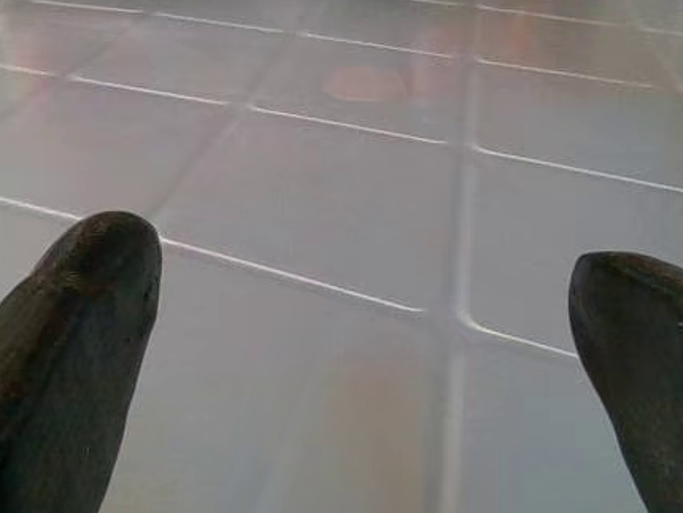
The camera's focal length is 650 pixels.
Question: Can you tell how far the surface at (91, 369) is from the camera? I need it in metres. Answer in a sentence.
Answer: The range from the camera to the surface at (91, 369) is 0.073 metres.

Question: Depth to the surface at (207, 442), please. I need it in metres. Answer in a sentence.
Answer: The camera is separated from the surface at (207, 442) by 0.157 metres.

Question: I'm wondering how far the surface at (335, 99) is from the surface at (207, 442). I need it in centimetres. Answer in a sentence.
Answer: The distance of the surface at (207, 442) from the surface at (335, 99) is about 20.4 centimetres.

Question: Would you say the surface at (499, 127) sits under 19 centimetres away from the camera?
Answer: no

